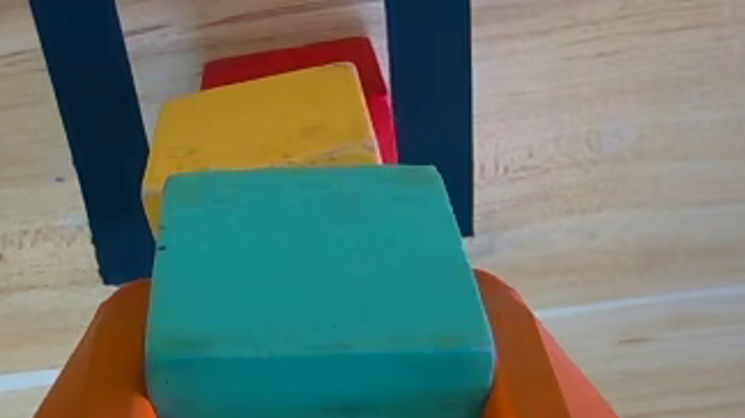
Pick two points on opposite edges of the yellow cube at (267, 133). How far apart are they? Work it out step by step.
Real size ≈ 3.8 cm
Edges: (147, 170), (363, 105)
Size in the image = √((363 - 147)² + (170 - 105)²) = 226 px
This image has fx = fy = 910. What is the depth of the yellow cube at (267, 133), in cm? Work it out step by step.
Depth = focal length × real size / size in the image = 910 × 3.8 / 226 = 15.3 cm
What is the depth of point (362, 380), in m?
0.108
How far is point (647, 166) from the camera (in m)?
0.234
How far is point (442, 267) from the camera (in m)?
0.115
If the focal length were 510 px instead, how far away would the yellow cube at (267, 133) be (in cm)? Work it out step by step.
Depth = focal length × real size / size in the image = 510 × 3.8 / 226 = 8.6 cm
